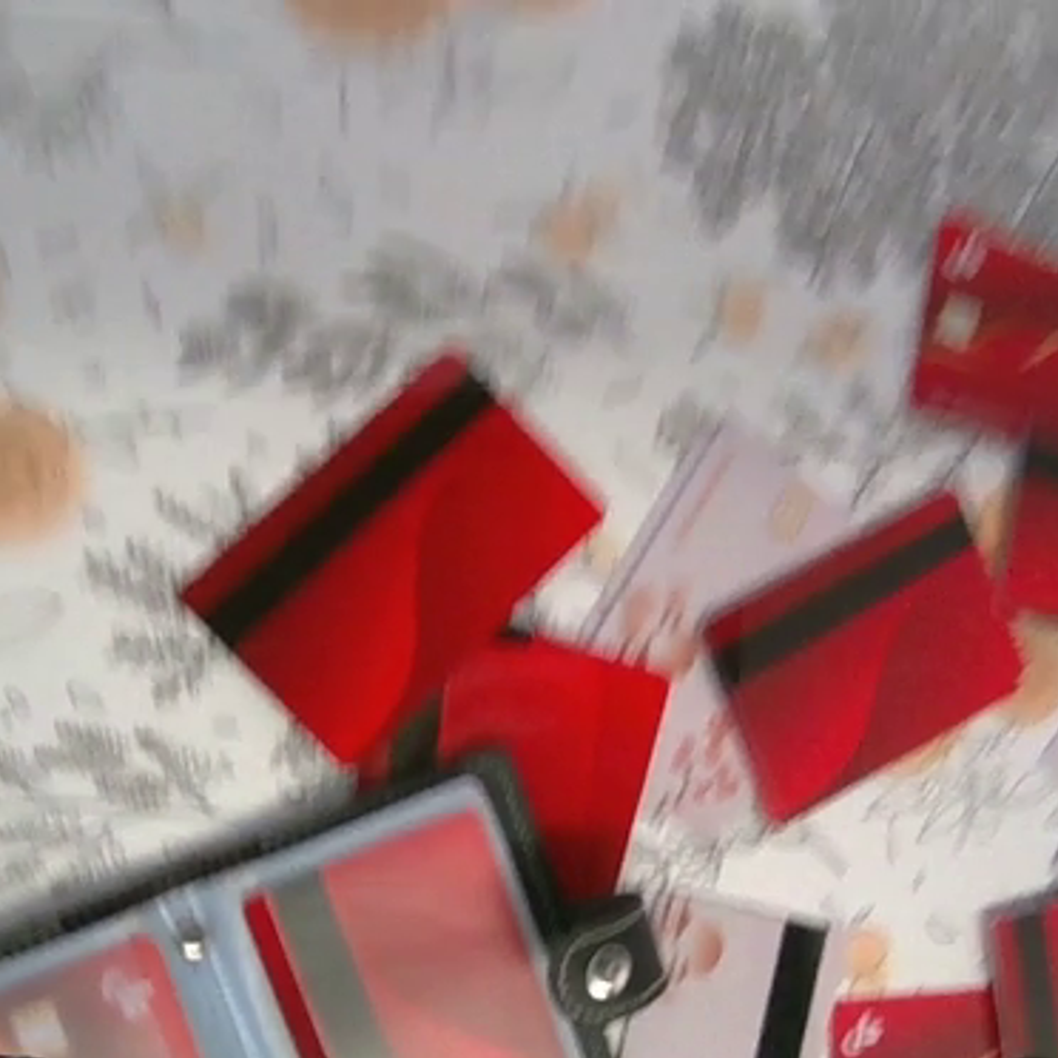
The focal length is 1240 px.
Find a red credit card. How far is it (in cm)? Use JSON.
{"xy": [368, 584], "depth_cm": 27.1}
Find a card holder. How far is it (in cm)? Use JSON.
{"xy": [308, 1016], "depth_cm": 25.6}
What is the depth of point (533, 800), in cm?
28.1
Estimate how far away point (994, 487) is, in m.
0.326
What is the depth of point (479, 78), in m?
0.283
